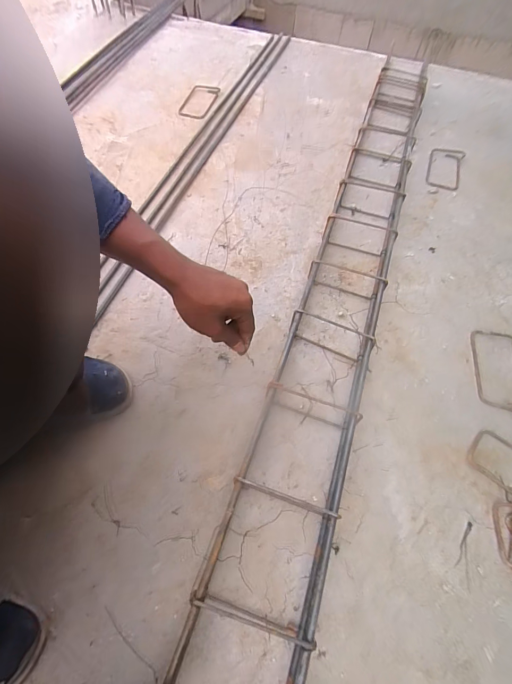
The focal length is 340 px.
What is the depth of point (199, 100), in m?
1.018
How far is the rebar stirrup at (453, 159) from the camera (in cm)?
91.8
